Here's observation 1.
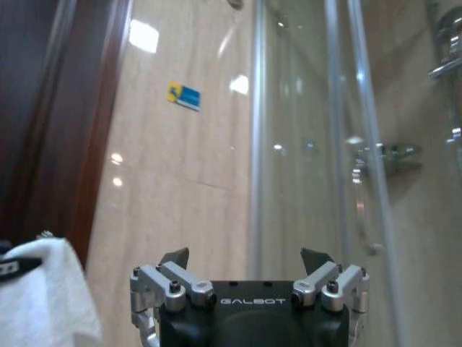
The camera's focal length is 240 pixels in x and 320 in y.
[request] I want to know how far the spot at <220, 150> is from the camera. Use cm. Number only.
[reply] 88.4
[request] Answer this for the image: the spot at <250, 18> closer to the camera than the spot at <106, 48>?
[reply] No
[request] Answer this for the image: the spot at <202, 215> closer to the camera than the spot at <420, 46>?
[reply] Yes
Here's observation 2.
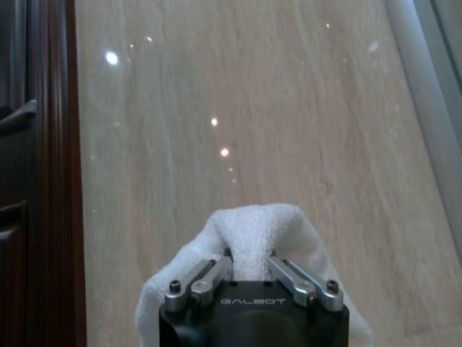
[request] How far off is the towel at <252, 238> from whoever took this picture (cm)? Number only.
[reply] 19.7
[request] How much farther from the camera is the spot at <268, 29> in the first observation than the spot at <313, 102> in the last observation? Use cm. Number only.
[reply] 73.8
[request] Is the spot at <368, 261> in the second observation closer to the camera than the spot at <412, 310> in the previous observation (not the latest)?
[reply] Yes
